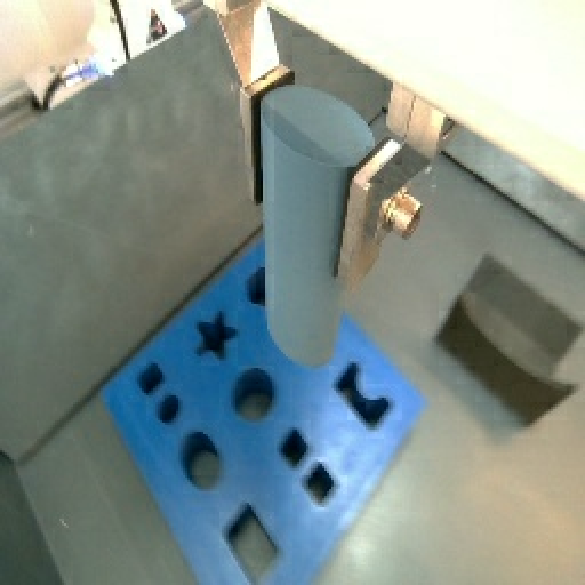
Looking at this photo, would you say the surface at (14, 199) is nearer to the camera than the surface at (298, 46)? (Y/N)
Y
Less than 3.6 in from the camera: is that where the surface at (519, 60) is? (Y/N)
Y
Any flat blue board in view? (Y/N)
Y
